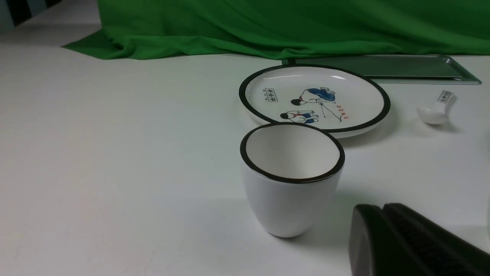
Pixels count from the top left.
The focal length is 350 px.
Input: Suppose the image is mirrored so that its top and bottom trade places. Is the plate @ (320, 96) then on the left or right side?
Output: right
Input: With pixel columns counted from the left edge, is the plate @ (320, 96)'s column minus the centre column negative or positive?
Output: positive
